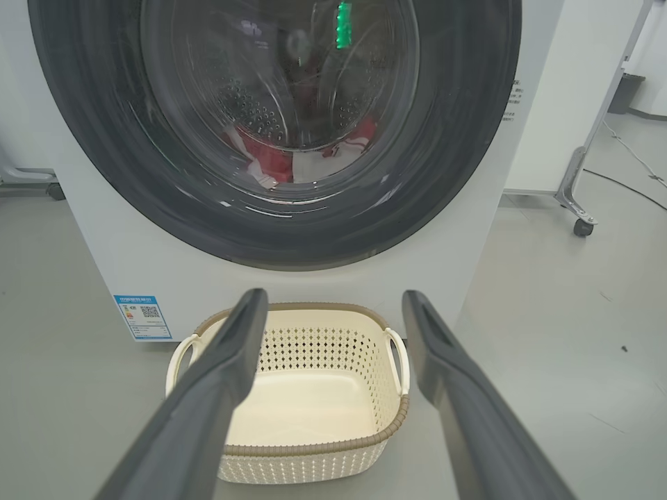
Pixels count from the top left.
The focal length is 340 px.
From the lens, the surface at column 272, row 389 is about 544 millimeters away.
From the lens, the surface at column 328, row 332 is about 540 millimeters away.
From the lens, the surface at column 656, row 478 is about 442 millimeters away.
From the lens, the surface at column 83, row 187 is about 427 millimeters away.
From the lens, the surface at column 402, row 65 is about 382 millimeters away.
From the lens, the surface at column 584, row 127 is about 987 millimeters away.
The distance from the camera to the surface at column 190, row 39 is 383 millimeters.
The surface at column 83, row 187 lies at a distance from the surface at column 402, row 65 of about 413 millimeters.
